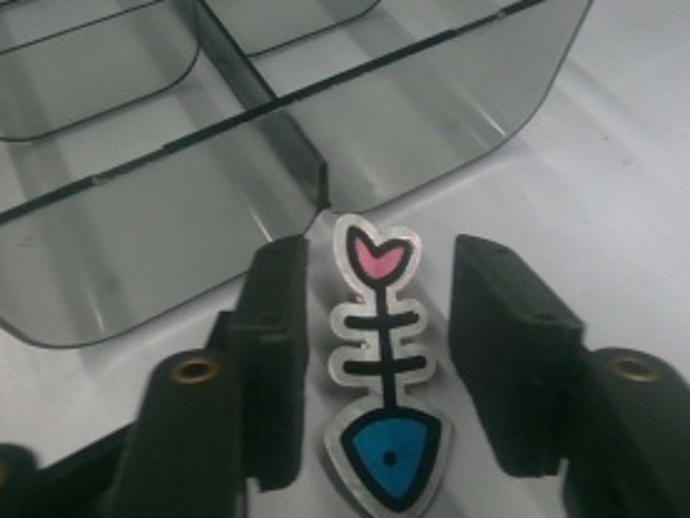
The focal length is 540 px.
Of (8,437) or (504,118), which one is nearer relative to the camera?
(8,437)

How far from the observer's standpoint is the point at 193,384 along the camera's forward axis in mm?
61

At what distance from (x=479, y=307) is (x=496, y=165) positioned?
6.6cm

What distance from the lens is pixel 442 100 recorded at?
104 millimetres

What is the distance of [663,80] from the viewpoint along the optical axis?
15.4 cm

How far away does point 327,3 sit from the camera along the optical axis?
0.15 m

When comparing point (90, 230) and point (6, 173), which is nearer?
point (90, 230)

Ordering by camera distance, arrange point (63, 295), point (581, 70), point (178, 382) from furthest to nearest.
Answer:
1. point (581, 70)
2. point (63, 295)
3. point (178, 382)

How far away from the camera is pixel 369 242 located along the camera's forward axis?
0.11 metres

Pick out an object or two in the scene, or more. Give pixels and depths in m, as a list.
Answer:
- fishbone-shaped sticker (384,372): 0.102 m

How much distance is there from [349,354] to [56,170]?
0.09 meters

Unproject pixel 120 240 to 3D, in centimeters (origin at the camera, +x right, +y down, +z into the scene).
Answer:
(-3.5, -0.3, 8.4)

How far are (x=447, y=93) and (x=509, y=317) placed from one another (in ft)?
0.17

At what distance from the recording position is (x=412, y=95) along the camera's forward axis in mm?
97

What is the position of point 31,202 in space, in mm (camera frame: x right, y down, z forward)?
(-42, -7, 70)

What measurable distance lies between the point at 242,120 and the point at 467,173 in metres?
0.07

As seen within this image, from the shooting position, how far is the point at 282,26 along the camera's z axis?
14.6 centimetres

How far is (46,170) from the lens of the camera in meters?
0.13
